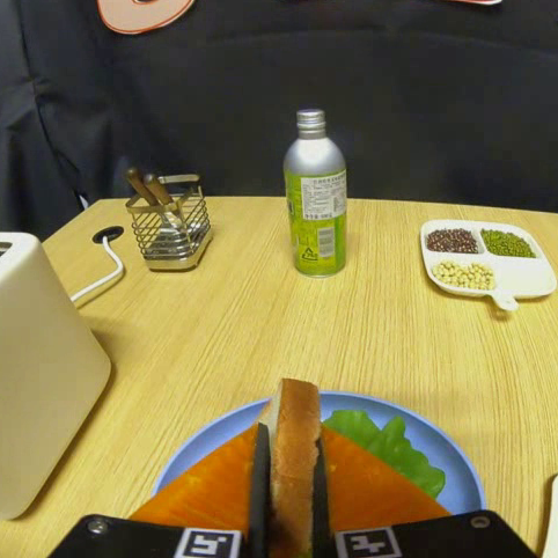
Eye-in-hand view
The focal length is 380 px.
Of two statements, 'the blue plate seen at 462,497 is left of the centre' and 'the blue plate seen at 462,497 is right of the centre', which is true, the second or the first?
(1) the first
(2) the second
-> 2
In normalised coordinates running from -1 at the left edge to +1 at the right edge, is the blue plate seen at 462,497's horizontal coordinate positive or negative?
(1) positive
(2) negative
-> 1
